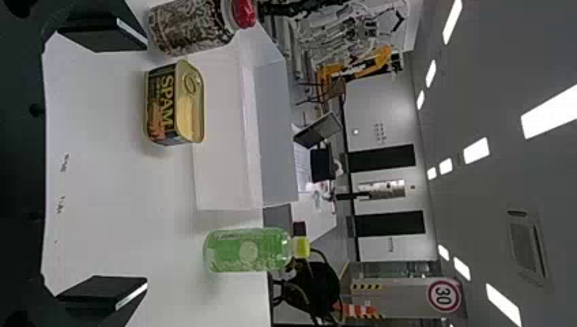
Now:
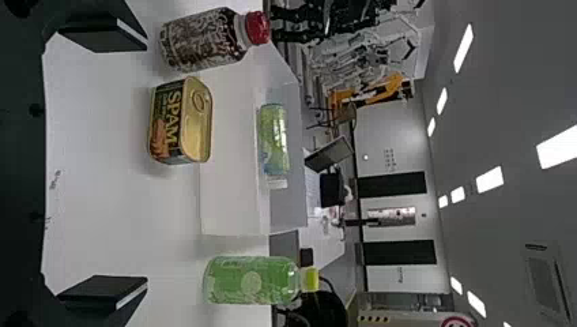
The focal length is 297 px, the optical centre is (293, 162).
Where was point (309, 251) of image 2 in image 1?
[302, 224]
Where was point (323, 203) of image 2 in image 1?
[314, 178]
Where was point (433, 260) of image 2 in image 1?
[422, 230]
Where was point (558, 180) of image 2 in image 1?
[540, 149]
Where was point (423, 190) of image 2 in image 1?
[413, 162]
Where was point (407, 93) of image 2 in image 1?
[396, 66]
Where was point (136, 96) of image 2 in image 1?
[130, 80]
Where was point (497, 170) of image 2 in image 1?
[483, 142]
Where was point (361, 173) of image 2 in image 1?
[351, 148]
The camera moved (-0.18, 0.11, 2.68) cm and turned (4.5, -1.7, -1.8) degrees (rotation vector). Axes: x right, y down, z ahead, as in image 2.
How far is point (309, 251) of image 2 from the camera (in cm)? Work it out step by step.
In image 1: (302, 224)
Lens distortion: small
With the camera's turn undone = (302, 224) rotated by (-4.5, 1.7, 1.8) degrees = (309, 249)
Shift in y = 249 − 251 = -2 px, too small to triangulate
Depth ≈ 129.5 cm
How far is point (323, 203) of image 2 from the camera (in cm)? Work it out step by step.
In image 1: (314, 178)
Lens distortion: small
With the camera's turn undone = (314, 178) rotated by (-4.5, 1.7, 1.8) degrees = (322, 202)
Shift in x = 322 − 323 = -1 px, too small to triangulate
Depth ≈ 165.8 cm
